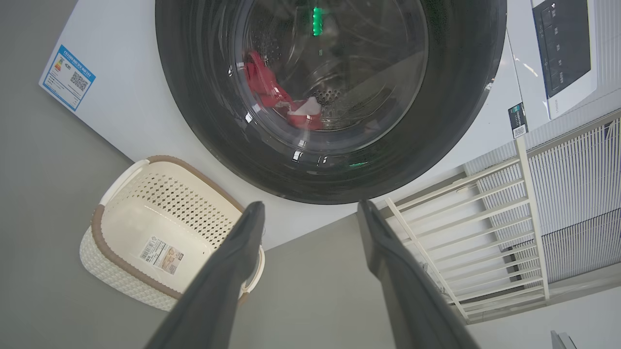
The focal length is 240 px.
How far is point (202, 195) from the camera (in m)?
0.524
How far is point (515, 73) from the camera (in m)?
0.358
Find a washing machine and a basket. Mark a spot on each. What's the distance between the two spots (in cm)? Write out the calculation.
Washing machine: pixel (324, 101), depth ≈ 49.0 cm
Basket: pixel (167, 214), depth ≈ 54.0 cm
Difference across the image ≈ 43.5 cm
Depth difference = 54.0 − 49.0 = 5.0 cm
Straight-line distance = √(difference across the image² + depth difference²) = √(43.5² + 5.0²) = 43.8 cm
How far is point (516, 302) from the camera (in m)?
2.084
